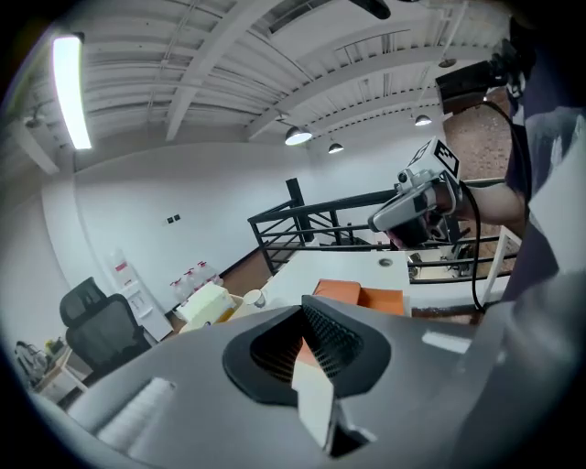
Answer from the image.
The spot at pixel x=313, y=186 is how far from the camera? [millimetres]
~5173 mm.
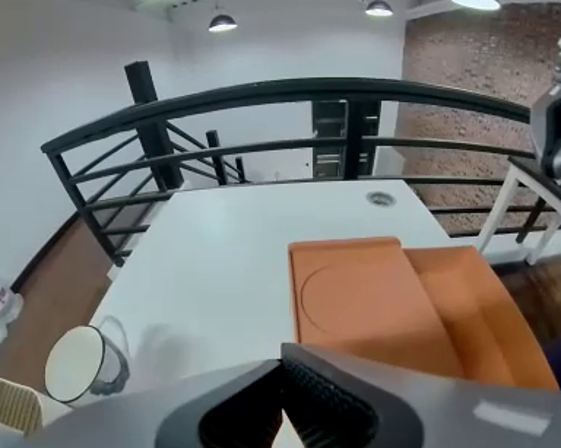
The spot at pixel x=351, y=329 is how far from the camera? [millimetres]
~176 mm.
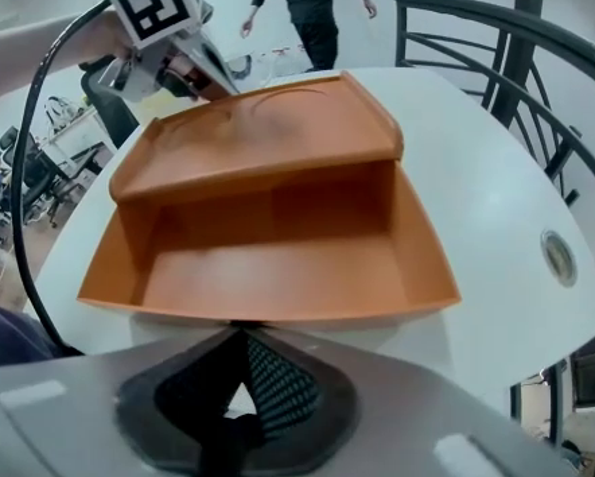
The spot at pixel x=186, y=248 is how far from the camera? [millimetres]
~176 mm.
